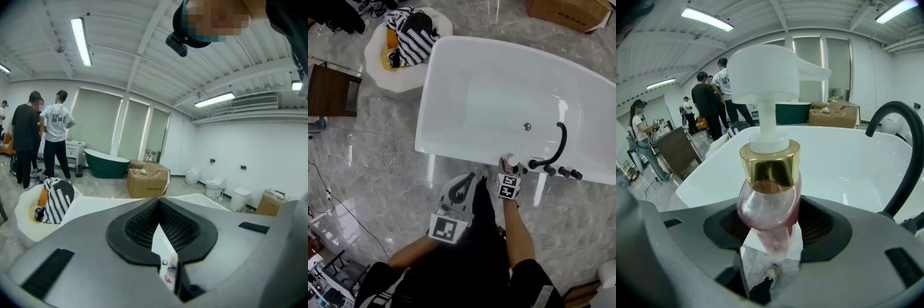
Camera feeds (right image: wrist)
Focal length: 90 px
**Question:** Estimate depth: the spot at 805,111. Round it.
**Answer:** 188 cm

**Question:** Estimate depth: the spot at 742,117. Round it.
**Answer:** 247 cm

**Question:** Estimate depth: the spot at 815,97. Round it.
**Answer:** 204 cm

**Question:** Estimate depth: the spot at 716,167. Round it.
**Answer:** 41 cm

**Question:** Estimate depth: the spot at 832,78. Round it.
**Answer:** 159 cm

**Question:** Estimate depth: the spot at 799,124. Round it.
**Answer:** 208 cm

